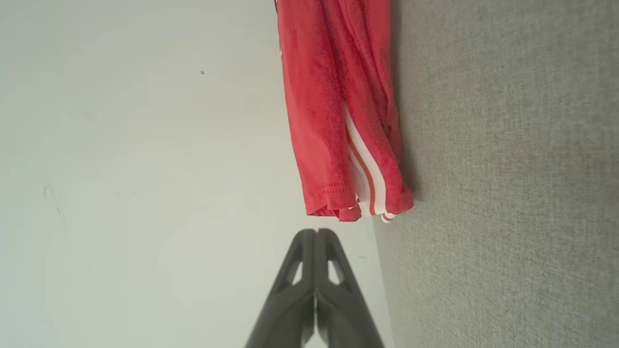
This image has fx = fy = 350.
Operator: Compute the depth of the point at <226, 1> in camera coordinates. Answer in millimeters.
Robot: About 521 mm.
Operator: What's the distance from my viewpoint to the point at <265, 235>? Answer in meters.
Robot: I'd say 0.604 m.
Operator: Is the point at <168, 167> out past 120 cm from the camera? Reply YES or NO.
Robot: NO
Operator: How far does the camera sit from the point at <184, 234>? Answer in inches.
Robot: The point at <184, 234> sits about 23.9 in away.
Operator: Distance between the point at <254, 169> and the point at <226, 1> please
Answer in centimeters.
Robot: The distance is about 25.0 cm.
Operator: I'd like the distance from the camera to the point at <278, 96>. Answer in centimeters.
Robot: Depth: 55.5 cm.
